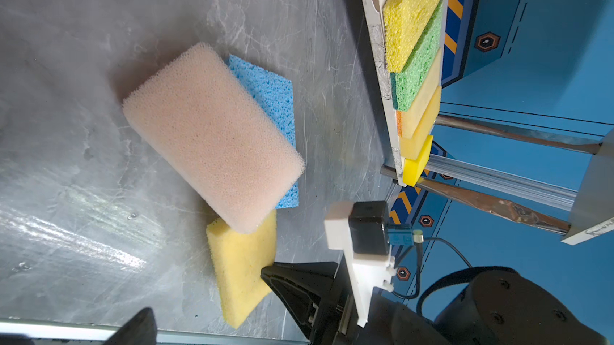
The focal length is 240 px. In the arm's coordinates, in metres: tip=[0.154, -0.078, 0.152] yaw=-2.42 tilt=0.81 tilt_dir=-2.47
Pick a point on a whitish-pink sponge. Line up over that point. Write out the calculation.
Whitish-pink sponge: at (211, 135)
Where the gripper would land: (129, 186)
Error right in the image ≈ 0.041 m
Error up in the image ≈ 0.040 m
Image right, in the arm's axes = (cos(yaw), sin(yaw)) = (cos(-2.42), sin(-2.42)) = (-0.751, -0.661)
Image up, in the arm's axes = (-sin(yaw), cos(yaw)) = (0.661, -0.751)
Move = error right × image right + error up × image up = 0.041 × (-0.751, -0.661) + 0.040 × (0.661, -0.751) = (-0.004, -0.057) m
New position = tip + move = (0.154, -0.078) + (-0.004, -0.057) = (0.150, -0.135) m
Distance to move = √((-0.004)² + (-0.057)²) = 0.057 m
Lined up to begin with (within 0.02 m)? 0.057 ≥ 0.02, so no
